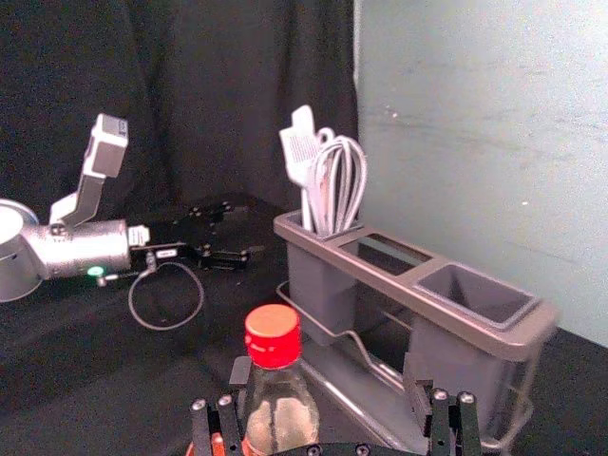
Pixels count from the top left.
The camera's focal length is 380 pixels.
please estimate depth for the bottle at (x=277, y=409)
Measure in cm. Tell me briefly.
19.6 cm or so.

please estimate depth for the spot at pixel (x=387, y=56)
Measure in cm. Tell me briefly.
86.9 cm or so.

please estimate depth for the spot at pixel (x=318, y=380)
Measure in cm. Tell me briefly.
36.4 cm or so.

